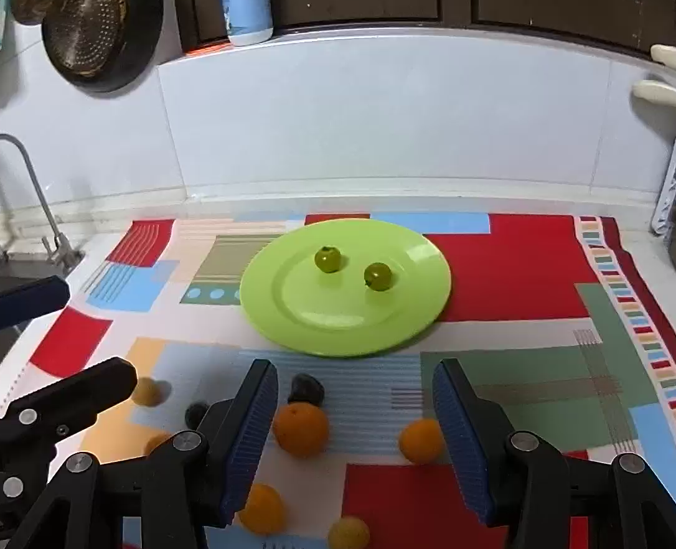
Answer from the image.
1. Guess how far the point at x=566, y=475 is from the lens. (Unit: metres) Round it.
Its depth is about 0.06 metres.
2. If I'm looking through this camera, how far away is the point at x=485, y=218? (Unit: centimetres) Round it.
Somewhere near 46 centimetres.
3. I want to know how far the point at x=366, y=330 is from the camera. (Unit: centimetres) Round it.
Looks like 34 centimetres.
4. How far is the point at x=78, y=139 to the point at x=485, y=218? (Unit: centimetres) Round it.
About 62 centimetres apart.
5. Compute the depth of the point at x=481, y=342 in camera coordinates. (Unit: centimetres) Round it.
Roughly 33 centimetres.
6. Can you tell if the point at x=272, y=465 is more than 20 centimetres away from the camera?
yes
